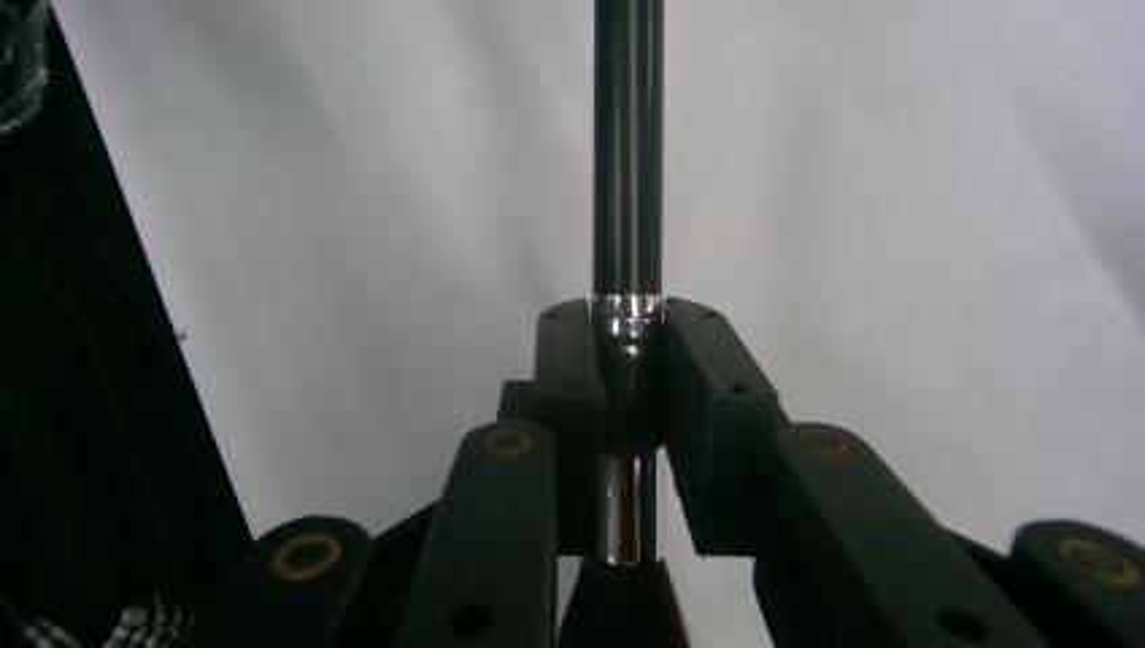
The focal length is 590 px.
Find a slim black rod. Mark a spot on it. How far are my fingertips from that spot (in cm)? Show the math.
Where the fingertips would meet: at (617, 357), depth ≈ 11.2 cm
Slim black rod: at (638, 76), depth ≈ 8.9 cm
Forward = object depth − fingertip depth = 8.9 − 11.2 = -2.3 cm
Right of the fingertips ≈ 0.1 cm
Down from the fingertips ≈ -4.4 cm
Total distance = √(forward² + right² + down²) = √((-2.3)² + 0.1² + (-4.4)²) = 5.0 cm
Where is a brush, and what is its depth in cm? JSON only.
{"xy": [622, 614], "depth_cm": 8.8}
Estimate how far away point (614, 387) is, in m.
0.093
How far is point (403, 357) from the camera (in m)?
0.176
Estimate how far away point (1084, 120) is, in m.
0.168
